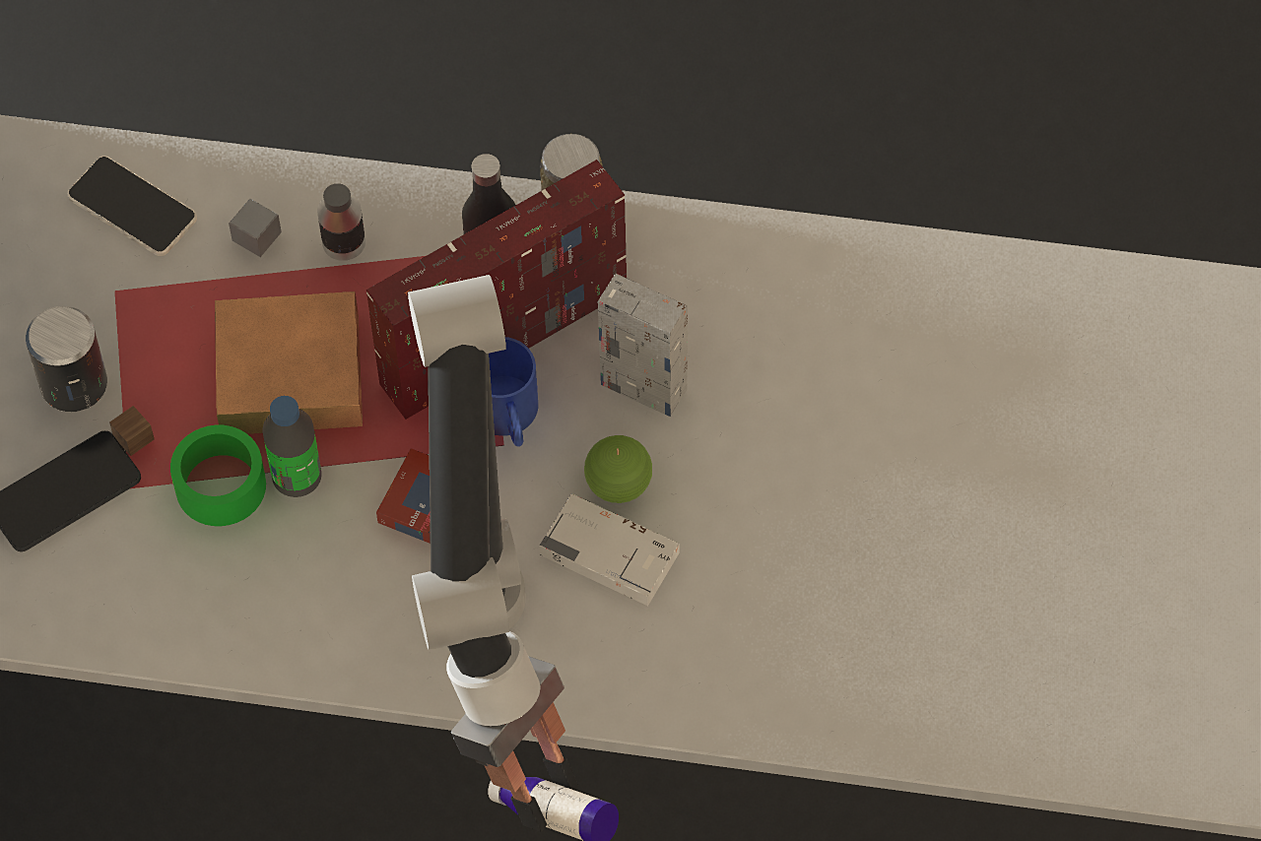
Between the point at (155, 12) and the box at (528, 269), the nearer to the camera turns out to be the box at (528, 269).
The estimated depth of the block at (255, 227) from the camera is 412cm.
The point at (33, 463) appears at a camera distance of 402cm.
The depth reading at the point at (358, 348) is 405cm.
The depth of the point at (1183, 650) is 389cm.
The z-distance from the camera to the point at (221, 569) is 395cm.
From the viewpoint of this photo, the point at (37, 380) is 402cm away.
